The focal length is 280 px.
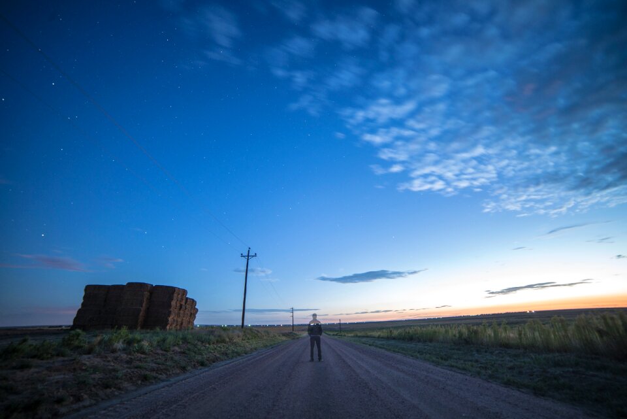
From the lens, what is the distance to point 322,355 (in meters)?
16.9

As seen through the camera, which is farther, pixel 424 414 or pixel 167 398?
pixel 167 398

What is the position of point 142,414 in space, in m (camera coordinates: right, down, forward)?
(-3.10, 3.69, 5.08)

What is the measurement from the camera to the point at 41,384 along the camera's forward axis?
629 cm

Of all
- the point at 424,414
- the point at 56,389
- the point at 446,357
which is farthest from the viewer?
the point at 446,357

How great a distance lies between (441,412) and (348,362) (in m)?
8.38

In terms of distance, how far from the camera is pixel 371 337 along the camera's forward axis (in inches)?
1853

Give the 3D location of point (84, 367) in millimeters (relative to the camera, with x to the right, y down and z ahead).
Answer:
(-6512, 4477, 8000)

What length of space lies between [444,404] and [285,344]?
30006 mm

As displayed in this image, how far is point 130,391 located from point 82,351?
4.11 metres

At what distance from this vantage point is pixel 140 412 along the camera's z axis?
17.1 ft

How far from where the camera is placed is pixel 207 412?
502 cm

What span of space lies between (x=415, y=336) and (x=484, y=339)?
1362cm

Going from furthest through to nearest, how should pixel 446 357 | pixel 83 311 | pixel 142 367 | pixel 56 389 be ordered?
pixel 83 311
pixel 446 357
pixel 142 367
pixel 56 389

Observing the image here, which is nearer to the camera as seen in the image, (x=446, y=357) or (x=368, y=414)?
(x=368, y=414)

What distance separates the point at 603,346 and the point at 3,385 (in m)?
17.9

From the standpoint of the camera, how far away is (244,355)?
17.5m

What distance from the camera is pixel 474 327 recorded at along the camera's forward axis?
22.2 meters

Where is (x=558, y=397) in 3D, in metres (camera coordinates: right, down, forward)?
(5.41, 4.15, 6.20)

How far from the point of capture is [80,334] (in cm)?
1077

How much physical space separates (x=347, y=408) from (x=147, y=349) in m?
10.1

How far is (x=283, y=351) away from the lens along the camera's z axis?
2008cm
